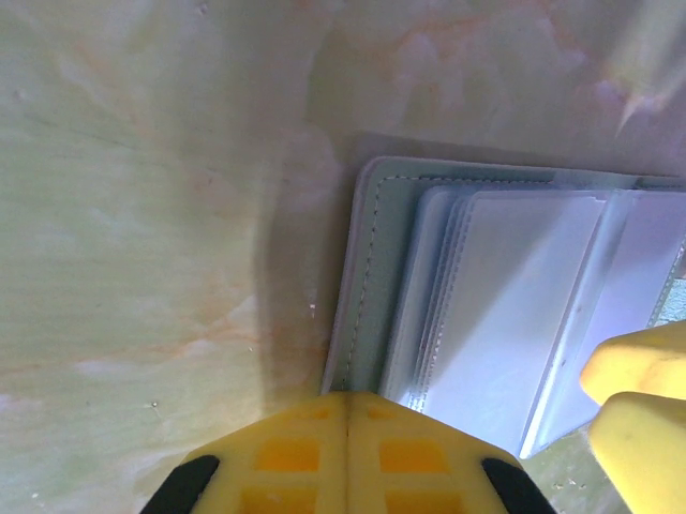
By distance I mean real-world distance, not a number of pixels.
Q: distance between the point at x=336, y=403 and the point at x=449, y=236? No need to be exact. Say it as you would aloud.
four centimetres
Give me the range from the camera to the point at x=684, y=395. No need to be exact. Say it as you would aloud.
ten centimetres
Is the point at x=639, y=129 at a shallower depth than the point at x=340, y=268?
no
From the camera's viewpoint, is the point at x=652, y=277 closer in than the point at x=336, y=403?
no
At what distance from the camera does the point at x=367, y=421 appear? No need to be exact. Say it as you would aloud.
eight centimetres
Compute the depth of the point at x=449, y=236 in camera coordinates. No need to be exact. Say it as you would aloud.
nine centimetres
